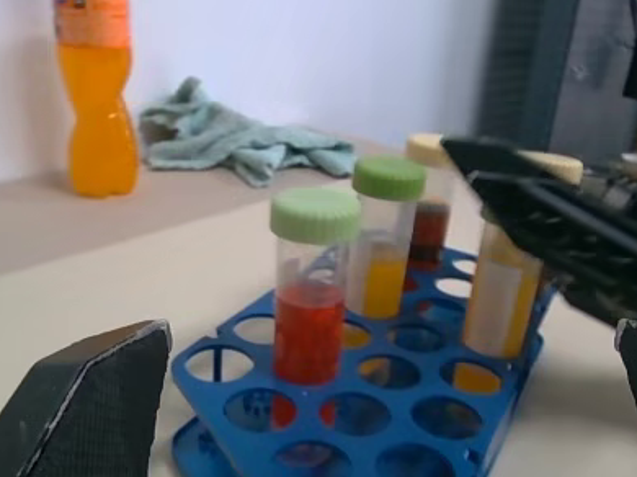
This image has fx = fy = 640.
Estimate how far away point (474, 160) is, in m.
0.271
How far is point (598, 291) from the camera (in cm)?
26.9
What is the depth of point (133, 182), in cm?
60.1
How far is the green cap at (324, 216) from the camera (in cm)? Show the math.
Real span ≈ 3.2 cm
Opposite edges: (271, 216), (360, 216)
Span in the image = 360 - 271 = 89 px
Depth = focal length × real span / span in the image = 640 × 3.2 / 89 = 23.0 cm
